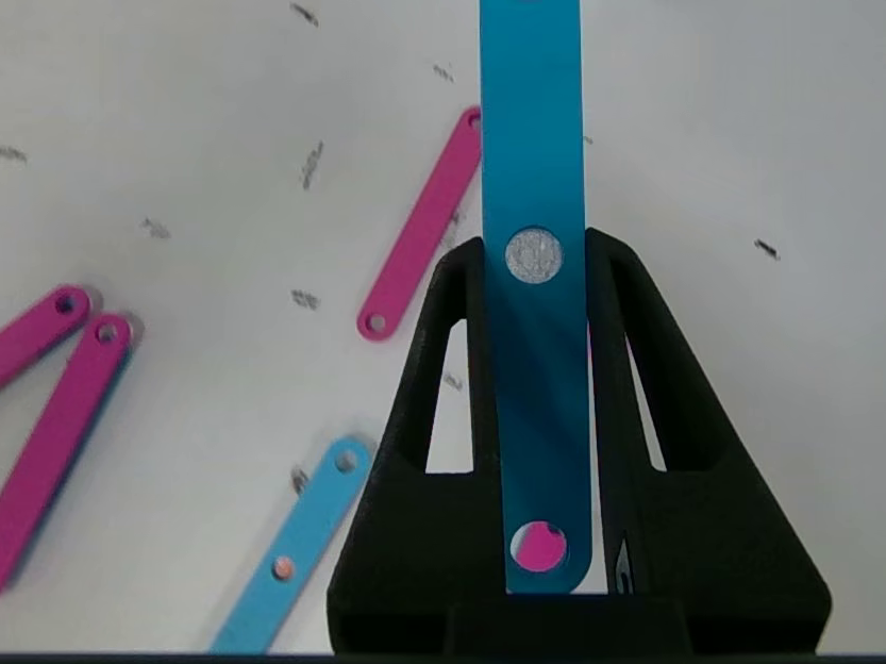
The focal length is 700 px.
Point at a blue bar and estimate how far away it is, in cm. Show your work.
Pixel: (533, 249)
Endpoints: (485, 261), (583, 259)
Size in the image = √((583 - 485)² + (261 - 259)²) = 98 px
Real size ≈ 1.8 cm
Distance from the camera = focal length × real size / size in the image = 700 × 1.8 / 98 = 12.9 cm
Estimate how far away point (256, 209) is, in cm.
33.9
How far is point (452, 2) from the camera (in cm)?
37.2
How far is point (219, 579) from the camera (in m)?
0.29
